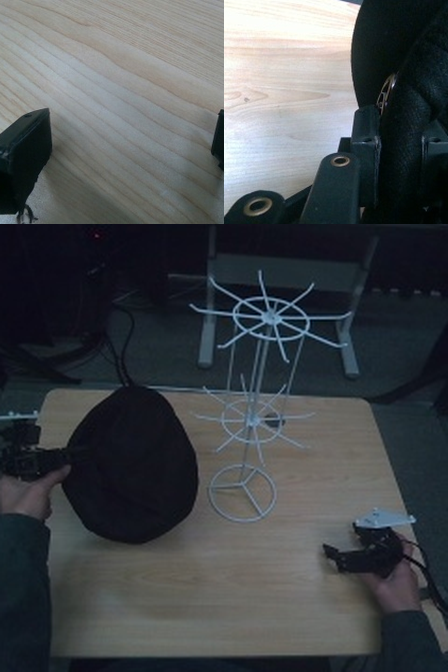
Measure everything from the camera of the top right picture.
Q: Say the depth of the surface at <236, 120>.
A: About 0.240 m.
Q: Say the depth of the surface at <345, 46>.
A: About 0.354 m.
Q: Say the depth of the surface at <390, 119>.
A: About 0.078 m.
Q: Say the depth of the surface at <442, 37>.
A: About 0.073 m.
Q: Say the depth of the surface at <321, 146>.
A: About 0.257 m.
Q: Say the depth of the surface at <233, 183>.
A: About 0.211 m.
